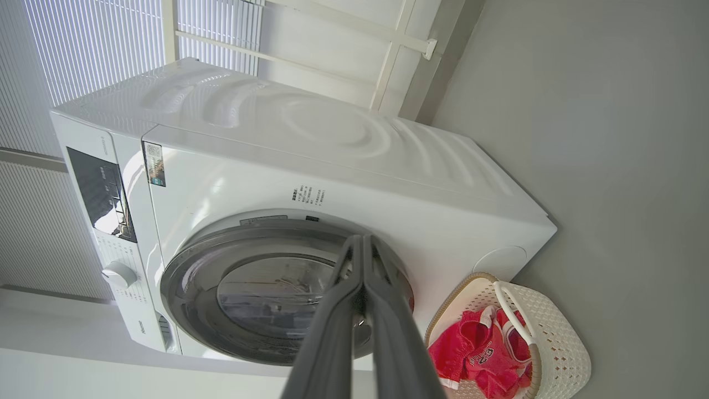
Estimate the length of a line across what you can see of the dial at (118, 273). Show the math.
Physical size ~ 5.7 cm
Opposite edges: (108, 263), (130, 285)
Apparent size = sqrt((130 - 108)**2 + (285 - 263)**2) = 31 px
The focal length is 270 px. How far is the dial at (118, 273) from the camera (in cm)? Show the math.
Depth = focal length * physical size / apparent size = 270 * 5.7 / 31 = 49.6 cm
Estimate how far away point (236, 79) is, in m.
0.712
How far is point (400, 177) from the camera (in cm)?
48.9
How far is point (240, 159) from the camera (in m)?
0.400
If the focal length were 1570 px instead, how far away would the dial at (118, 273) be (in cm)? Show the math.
Depth = focal length * physical size / apparent size = 1570 * 5.7 / 31 = 288.7 cm
